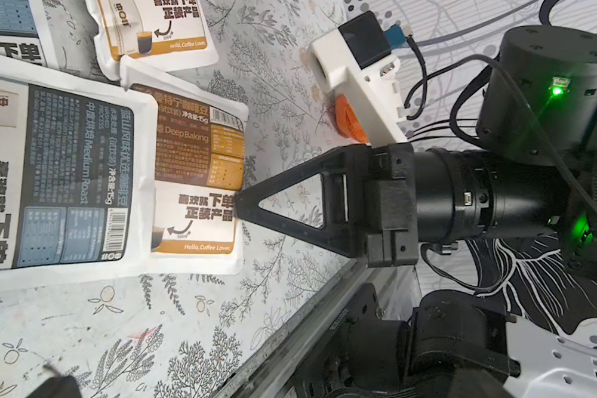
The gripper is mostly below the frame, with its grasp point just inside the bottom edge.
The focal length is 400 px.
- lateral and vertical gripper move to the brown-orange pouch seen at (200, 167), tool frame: 3.8 cm to the left and 3.3 cm down
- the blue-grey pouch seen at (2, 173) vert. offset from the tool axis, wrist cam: 0.2 cm up
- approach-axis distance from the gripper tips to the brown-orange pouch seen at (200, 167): 16.9 cm
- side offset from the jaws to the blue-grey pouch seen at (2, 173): 11.5 cm to the left
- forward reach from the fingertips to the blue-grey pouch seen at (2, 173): 9.7 cm
